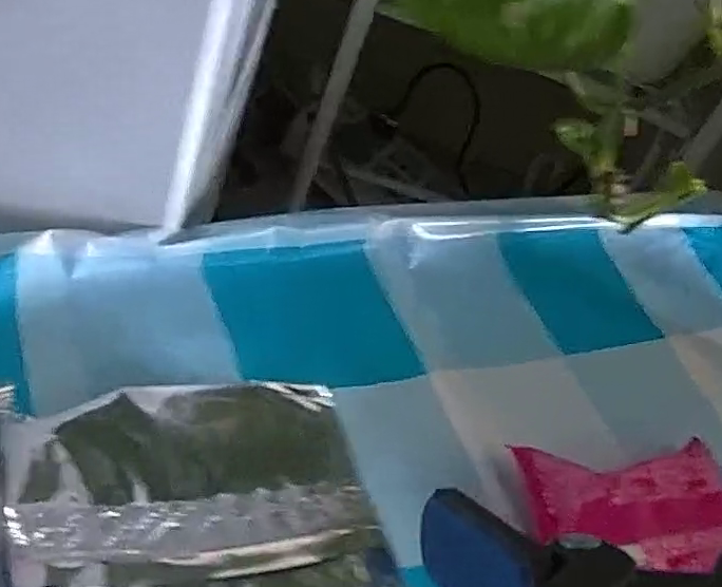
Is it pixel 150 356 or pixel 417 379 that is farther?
pixel 417 379

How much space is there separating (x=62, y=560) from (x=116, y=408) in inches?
1.53

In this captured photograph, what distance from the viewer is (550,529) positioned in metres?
0.191

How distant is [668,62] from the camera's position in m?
0.493

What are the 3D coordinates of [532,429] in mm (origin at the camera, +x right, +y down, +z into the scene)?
(52, 40, 229)

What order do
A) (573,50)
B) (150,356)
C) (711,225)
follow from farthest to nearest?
(711,225), (150,356), (573,50)

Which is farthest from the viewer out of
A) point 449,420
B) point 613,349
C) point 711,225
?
point 711,225

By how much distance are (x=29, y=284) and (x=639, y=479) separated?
178 millimetres

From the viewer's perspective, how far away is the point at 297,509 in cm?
15.4

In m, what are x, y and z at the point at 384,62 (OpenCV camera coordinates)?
(0.026, -0.204, 0.683)

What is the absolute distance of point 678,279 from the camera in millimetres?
315

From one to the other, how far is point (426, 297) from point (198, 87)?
0.102 meters

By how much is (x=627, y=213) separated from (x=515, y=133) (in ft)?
1.670

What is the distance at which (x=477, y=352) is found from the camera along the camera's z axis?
24.4 cm

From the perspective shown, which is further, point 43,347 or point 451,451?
point 451,451

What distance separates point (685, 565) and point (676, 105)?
1.281 ft

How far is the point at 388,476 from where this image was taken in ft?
0.659

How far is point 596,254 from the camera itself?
0.303 meters

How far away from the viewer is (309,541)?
0.494 ft

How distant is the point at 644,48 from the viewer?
48.3 centimetres

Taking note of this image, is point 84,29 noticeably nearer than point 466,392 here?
Yes

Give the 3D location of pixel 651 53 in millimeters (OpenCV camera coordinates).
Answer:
(201, -158, 487)

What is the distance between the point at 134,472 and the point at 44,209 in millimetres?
107
